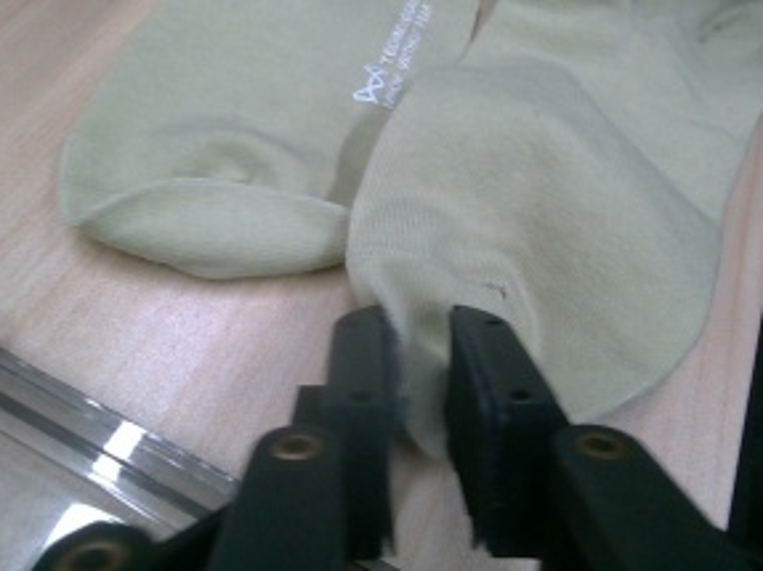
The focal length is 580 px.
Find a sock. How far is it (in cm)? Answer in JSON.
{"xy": [554, 163], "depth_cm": 10.6}
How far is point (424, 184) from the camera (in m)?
0.105
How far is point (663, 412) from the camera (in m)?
0.119
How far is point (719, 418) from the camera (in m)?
0.124
